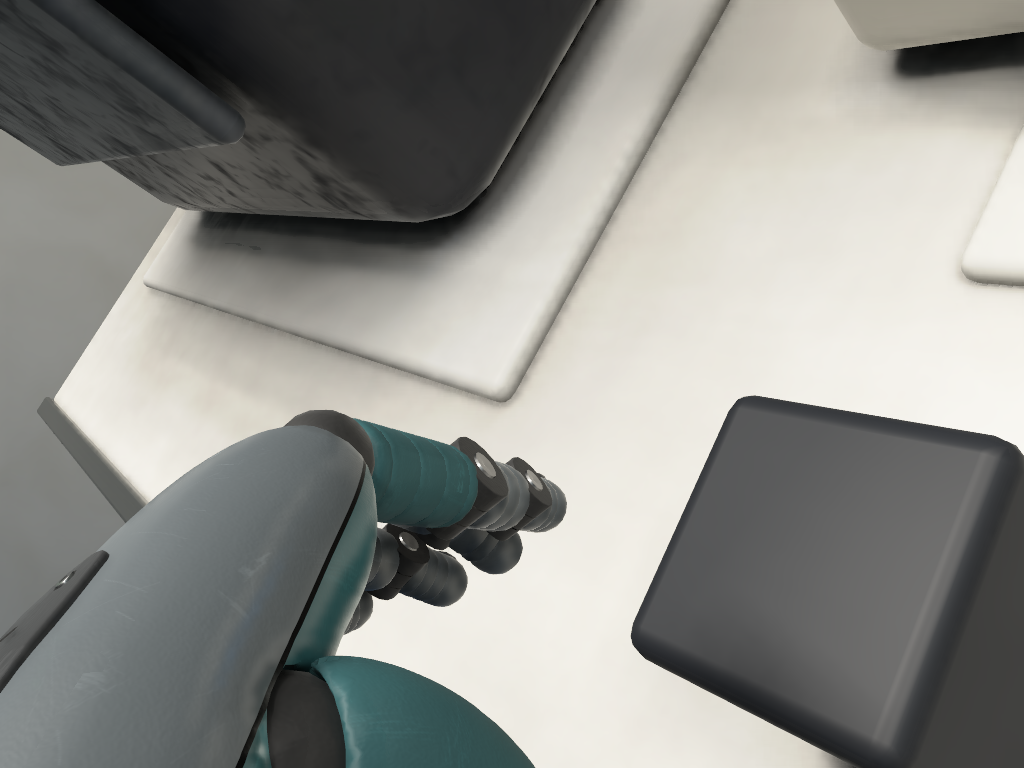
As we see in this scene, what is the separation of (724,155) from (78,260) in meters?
2.08

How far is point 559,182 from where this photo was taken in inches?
25.22

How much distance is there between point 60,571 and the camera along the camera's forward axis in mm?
2329

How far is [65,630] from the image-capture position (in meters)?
0.09

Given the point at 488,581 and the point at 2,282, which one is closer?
the point at 488,581

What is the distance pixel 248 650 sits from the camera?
0.09m

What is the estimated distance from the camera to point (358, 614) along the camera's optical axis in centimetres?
21.4

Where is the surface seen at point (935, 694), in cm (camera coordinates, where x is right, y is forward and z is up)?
(9.9, 20.6, -7.2)

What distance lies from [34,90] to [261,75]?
0.30 metres

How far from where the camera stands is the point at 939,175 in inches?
17.09

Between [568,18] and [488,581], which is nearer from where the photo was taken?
[488,581]

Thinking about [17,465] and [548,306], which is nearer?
[548,306]

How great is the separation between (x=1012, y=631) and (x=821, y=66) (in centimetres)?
40.1

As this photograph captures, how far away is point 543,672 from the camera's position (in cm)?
45.1

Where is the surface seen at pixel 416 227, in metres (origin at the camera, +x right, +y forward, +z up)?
(-0.082, 0.763, 0.135)

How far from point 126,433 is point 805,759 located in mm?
921

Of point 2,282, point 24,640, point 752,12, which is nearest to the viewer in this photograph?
point 24,640

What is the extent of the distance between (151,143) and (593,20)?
0.37 m

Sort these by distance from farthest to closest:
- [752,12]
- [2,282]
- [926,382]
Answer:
[2,282], [752,12], [926,382]

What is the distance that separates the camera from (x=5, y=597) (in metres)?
2.26

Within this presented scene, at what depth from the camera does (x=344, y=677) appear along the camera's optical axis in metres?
0.10

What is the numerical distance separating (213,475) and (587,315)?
462 millimetres

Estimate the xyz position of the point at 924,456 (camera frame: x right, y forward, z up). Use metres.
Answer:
(0.107, 0.230, -0.019)
